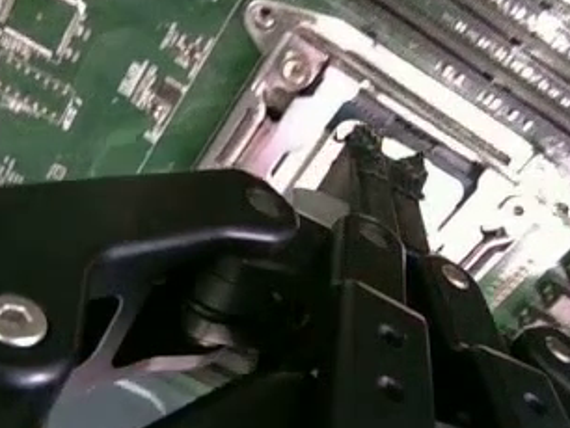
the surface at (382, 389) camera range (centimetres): 8.2
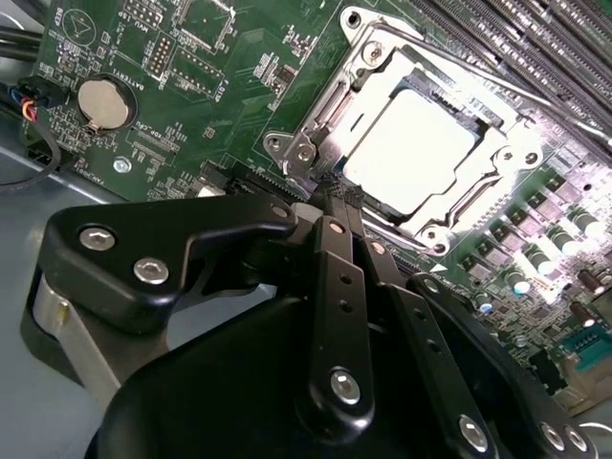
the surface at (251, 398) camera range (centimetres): 6.2
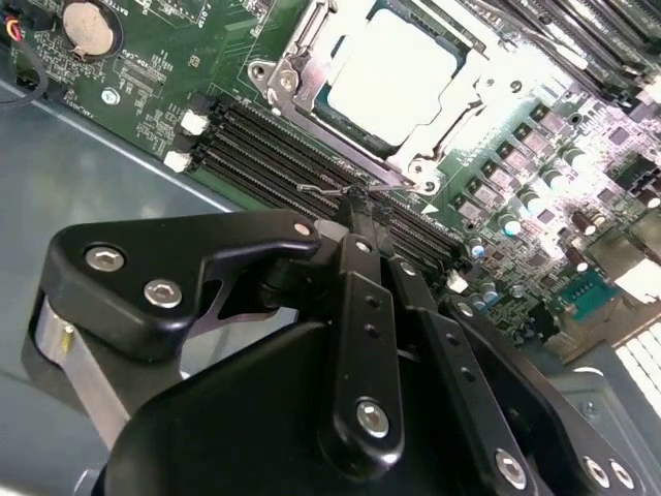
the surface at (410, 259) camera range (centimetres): 21.9
